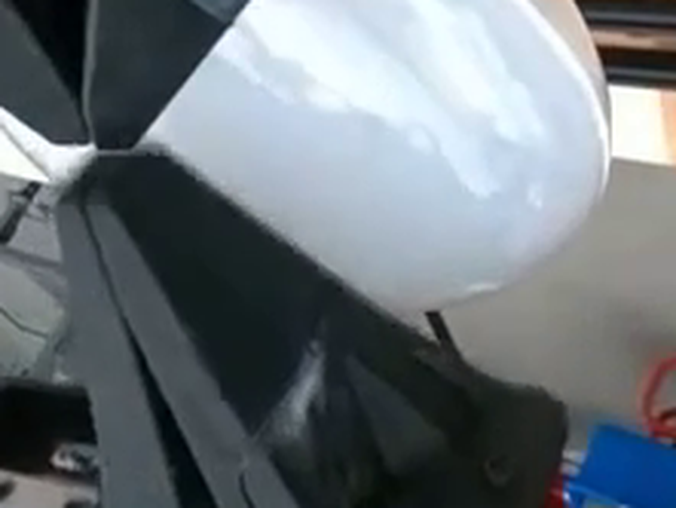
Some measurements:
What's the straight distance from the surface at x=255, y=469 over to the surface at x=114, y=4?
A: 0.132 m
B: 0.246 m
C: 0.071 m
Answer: C
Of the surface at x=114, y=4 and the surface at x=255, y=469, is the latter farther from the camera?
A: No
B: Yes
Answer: B
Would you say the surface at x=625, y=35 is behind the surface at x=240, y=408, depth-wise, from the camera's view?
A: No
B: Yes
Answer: B
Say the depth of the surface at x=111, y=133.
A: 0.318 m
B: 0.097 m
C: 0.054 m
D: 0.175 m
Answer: B
